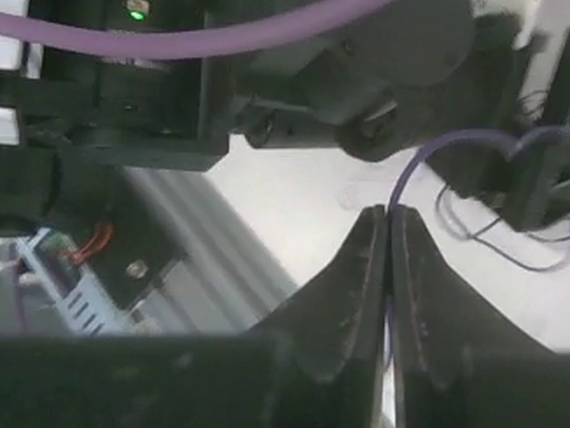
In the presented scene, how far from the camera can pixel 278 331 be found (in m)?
0.08

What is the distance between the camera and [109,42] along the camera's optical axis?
219 millimetres

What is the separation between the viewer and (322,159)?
0.50m

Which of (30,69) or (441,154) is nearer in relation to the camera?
(30,69)

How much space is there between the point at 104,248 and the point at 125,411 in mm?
559

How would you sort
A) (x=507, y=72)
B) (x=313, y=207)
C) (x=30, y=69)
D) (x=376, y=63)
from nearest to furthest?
(x=376, y=63), (x=30, y=69), (x=507, y=72), (x=313, y=207)

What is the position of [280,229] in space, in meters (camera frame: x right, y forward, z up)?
(-0.002, 0.513, -0.011)

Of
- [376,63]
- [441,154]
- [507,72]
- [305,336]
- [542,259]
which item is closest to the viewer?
[305,336]

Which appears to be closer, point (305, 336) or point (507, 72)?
point (305, 336)

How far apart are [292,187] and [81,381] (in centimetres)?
47.9

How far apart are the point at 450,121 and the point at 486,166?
0.03 meters

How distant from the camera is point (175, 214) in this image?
0.56 m

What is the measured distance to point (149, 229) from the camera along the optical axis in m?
0.56

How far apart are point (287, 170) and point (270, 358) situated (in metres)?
0.48

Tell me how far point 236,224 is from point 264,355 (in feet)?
1.64

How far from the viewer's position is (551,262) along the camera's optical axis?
417 millimetres

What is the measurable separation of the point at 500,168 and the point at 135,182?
33.8cm

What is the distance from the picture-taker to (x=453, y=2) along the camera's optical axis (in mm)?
218

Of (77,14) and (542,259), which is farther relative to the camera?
(542,259)

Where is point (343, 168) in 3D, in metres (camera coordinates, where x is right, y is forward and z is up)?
(0.043, 0.495, 0.033)

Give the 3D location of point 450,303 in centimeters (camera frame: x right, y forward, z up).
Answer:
(2.2, 9.0, -1.2)

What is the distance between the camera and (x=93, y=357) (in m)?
0.04

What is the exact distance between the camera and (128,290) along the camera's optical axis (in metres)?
0.56
